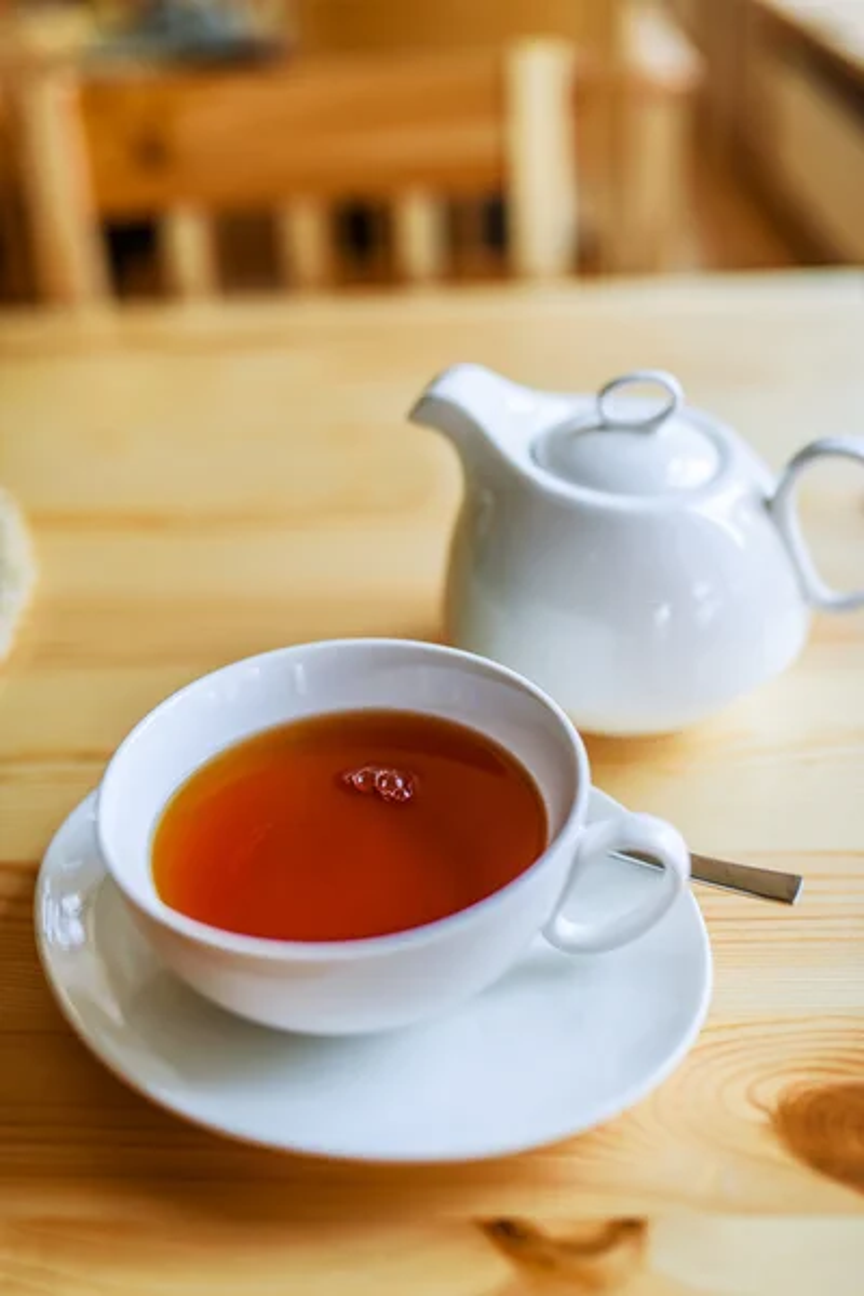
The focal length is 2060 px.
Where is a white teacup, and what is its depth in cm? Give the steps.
Position in the image: (400, 955)
Edges: (98, 813), (685, 865)
Apparent span = √((685 − 98)² + (865 − 813)²) = 589 px
Actual span ≈ 13.7 cm
Distance = focal length × actual span ÷ apparent span = 2060 × 13.7 ÷ 589 = 47.9 cm
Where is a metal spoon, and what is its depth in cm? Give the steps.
Position in the image: (735, 878)
Edges: (614, 852), (800, 891)
Apparent span = √((800 − 614)² + (891 − 852)²) = 190 px
Actual span ≈ 4.8 cm
Distance = focal length × actual span ÷ apparent span = 2060 × 4.8 ÷ 190 = 52.0 cm
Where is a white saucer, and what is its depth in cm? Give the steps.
Position in the image: (381, 1078)
Edges: (63, 1007), (685, 1046)
Apparent span = √((685 − 63)² + (1046 − 1007)²) = 623 px
Actual span ≈ 14.1 cm
Distance = focal length × actual span ÷ apparent span = 2060 × 14.1 ÷ 623 = 46.6 cm
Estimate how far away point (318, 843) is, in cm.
49.6
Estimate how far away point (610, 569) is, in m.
0.56
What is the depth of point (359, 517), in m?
0.74
